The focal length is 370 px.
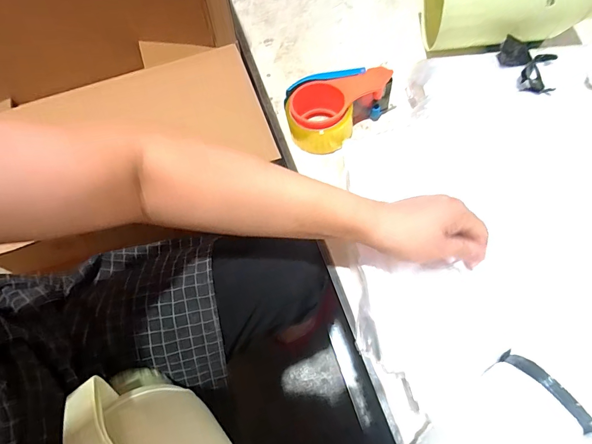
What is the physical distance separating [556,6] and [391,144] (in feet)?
0.999

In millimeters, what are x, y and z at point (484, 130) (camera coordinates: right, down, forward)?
(250, -122, 488)

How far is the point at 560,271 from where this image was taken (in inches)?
17.00

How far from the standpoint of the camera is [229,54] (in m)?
0.618

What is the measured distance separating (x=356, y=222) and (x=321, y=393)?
77.0 centimetres

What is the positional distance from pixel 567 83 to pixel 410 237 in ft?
1.254

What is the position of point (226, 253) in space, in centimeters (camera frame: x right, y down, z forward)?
(-8.3, 3.8, 44.5)

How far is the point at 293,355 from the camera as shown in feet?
3.227

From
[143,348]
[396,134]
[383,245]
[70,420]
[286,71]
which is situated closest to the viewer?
[70,420]

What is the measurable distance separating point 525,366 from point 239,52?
0.588m

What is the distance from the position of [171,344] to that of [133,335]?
0.042 metres

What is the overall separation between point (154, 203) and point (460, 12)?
492 millimetres

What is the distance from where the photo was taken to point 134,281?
1.467ft

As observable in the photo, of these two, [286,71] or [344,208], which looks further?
[286,71]

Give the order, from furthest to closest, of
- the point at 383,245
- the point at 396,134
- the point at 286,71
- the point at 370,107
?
the point at 286,71
the point at 370,107
the point at 396,134
the point at 383,245

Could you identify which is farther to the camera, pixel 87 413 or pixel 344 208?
pixel 344 208

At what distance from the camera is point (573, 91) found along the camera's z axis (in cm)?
50.8

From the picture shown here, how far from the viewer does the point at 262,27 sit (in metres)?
0.670

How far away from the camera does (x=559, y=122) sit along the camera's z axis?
1.614 ft

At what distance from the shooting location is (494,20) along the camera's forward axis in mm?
527

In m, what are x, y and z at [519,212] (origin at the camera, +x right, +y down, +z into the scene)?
(0.277, -0.011, 0.457)

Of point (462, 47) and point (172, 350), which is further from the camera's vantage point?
point (462, 47)

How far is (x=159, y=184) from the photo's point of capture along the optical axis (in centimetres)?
30.1
